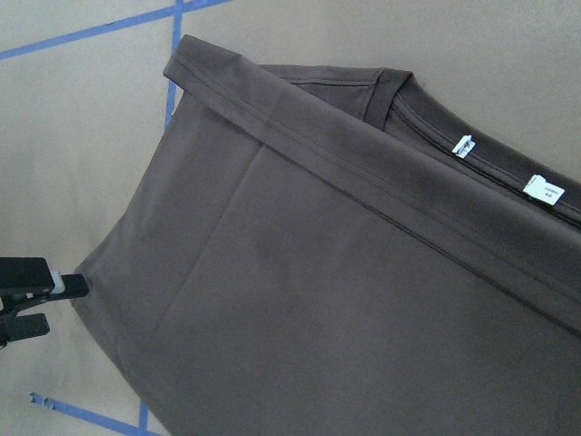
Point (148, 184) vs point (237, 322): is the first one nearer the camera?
Nope.
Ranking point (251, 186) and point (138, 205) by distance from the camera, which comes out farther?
Point (138, 205).
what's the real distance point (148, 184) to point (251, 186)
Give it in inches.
Around 4.5 inches.
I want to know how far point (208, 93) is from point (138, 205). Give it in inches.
Around 4.9 inches.
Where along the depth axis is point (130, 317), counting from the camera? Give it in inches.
Around 15.1 inches.
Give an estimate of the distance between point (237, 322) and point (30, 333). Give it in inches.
Around 7.7 inches.
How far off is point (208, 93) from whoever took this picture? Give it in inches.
Around 14.7 inches.
